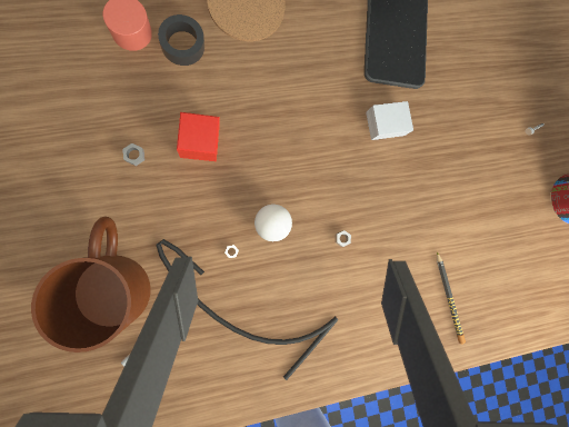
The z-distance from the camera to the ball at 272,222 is 38.1 cm.
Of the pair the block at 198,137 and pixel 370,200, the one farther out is pixel 370,200.
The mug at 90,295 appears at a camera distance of 37.9 cm.
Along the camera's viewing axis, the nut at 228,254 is 40.3 cm out.
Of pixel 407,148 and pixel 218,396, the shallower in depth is pixel 218,396.
